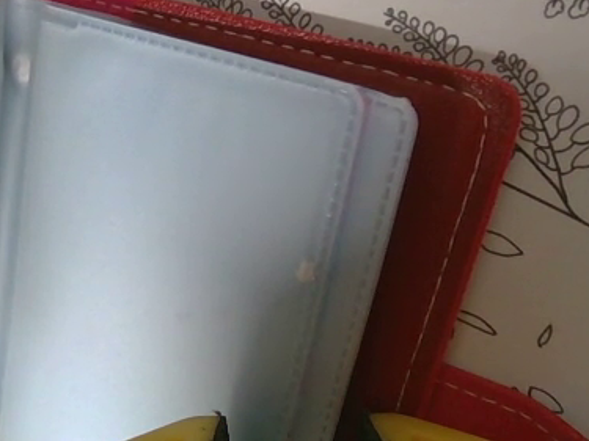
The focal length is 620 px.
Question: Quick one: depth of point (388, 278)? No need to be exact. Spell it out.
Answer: Eighty-five millimetres

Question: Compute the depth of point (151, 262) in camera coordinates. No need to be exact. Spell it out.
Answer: Ninety-four millimetres

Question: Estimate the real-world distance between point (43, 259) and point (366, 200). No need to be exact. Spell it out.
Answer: Fifty-seven millimetres

